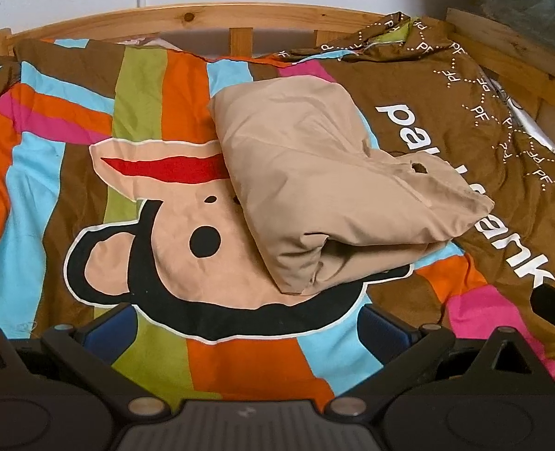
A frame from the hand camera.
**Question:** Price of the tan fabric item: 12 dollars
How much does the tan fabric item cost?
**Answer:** The tan fabric item costs 12 dollars.

**Question:** Where along the depth axis is the single striped duvet near (59, 161), counting from the camera (mm)?
**Answer:** 326

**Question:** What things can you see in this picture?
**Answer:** I can see a colorful patterned bed cover, a crumpled tan cloth item, a wooden bed frame and a black gripper with blue pads.

**Question:** Give me the range from the camera to the point near (197, 17). Answer in mm.
**Answer:** 580

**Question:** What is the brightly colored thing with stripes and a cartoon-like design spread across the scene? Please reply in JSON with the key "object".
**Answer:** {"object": "bed cover"}

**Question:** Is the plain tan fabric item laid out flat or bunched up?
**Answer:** It is loosely folded and bunched up.

